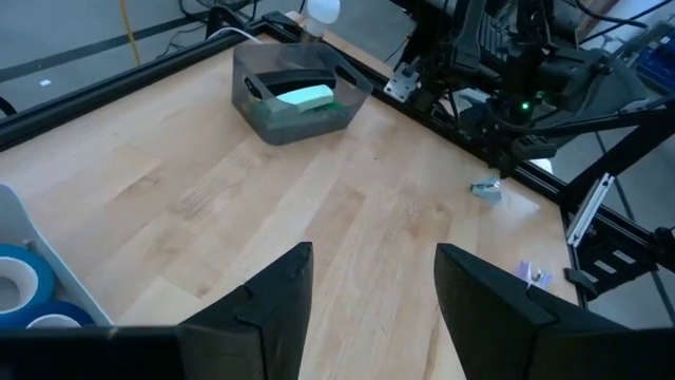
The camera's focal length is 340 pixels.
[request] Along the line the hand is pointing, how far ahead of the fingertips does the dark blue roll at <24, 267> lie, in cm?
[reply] 12.6 cm.
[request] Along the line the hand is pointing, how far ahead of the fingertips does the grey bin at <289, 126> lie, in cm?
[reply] 40.1 cm.
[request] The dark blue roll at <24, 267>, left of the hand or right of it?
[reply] Left.
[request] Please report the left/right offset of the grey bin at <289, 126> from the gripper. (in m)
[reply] 0.085 m left.
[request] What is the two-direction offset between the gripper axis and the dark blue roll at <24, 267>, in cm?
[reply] 25.2 cm left / 8.6 cm down.
